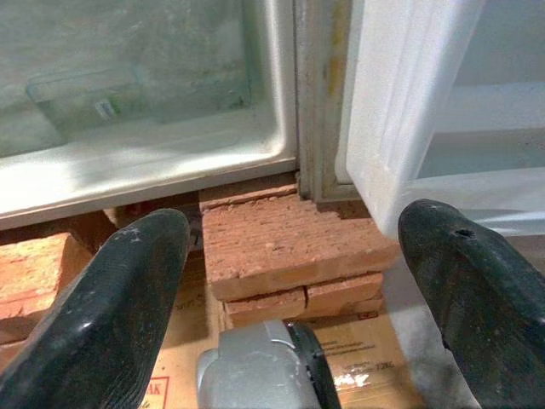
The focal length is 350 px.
At what distance from the camera does the surface at 421,384 appear, in inches? ~17.1in.
distance from the surface at 340,363 to the surface at 301,318, in inches? ~3.3in.
I'm trying to figure out if the surface at 243,149 or the surface at 301,318 is closer to the camera. Which? The surface at 243,149.
Can you tell if the surface at 255,94 is closer to the camera than the surface at 340,363? Yes or no? Yes.
